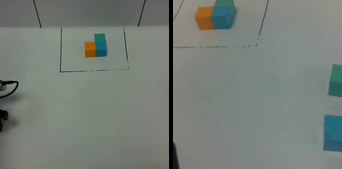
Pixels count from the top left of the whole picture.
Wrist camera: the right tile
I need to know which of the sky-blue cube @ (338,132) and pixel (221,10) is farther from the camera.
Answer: Pixel (221,10)
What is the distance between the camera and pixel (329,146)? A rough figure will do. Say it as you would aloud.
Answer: Thirty-four centimetres
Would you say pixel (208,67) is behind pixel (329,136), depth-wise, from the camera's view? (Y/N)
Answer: Y
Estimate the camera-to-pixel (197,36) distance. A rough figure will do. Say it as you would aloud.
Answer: Fifty-eight centimetres
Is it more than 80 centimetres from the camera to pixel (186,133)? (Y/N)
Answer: N
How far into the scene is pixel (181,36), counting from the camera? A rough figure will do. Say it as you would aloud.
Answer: Fifty-nine centimetres
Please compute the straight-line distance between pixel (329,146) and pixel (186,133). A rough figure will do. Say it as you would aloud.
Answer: Twenty-three centimetres
